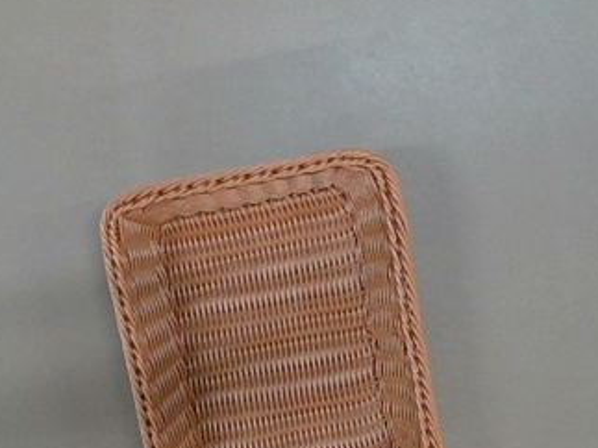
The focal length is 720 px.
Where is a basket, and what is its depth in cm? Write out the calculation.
Position in the image: (260, 278)
Endpoints: (134, 391), (422, 339)
Size in the image = √((422 - 134)² + (391 - 339)²) = 293 px
Real size ≈ 23.8 cm
Distance = focal length × real size / size in the image = 720 × 23.8 / 293 = 58.5 cm
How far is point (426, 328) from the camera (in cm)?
63.6
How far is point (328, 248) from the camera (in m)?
0.626
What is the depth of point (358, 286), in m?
0.629
